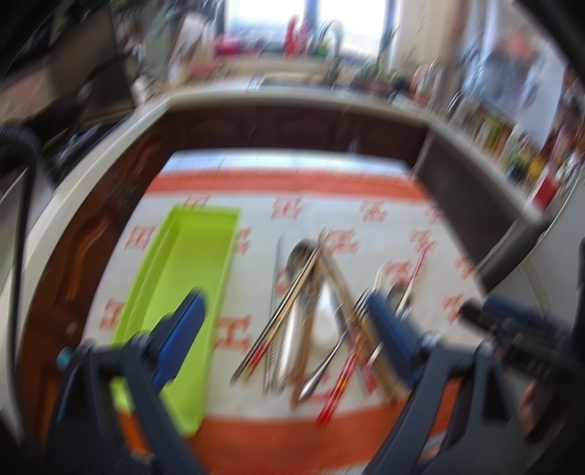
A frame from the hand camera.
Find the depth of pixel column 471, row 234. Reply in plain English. 59.5 cm.
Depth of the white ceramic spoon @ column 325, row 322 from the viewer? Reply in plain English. That's 25.0 cm.
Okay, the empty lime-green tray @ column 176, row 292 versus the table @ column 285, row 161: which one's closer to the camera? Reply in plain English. The empty lime-green tray is nearer the lens.
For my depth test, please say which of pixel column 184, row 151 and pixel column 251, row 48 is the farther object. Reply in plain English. It's pixel column 251, row 48.
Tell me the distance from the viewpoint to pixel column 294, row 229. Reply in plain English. Pixel column 294, row 229 sits about 37.5 cm away.
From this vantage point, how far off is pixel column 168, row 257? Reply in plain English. Depth: 30.8 cm.
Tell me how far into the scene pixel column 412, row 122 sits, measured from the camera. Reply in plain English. Maybe 78.8 cm.
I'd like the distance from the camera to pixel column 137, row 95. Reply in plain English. I'd estimate 57.1 cm.
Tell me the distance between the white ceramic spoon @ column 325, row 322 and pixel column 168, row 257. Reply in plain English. Just about 24.5 cm.
